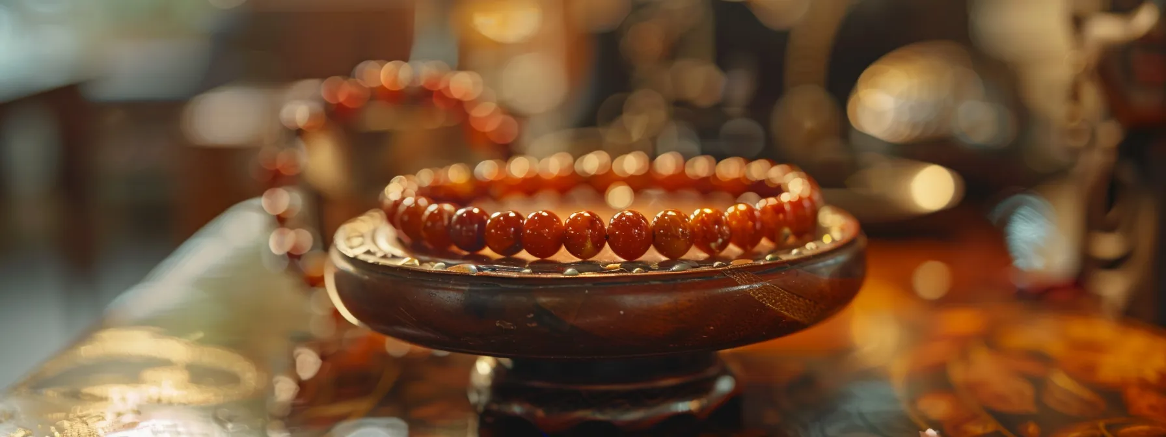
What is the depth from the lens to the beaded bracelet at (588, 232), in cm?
31.0
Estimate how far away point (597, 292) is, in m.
0.29
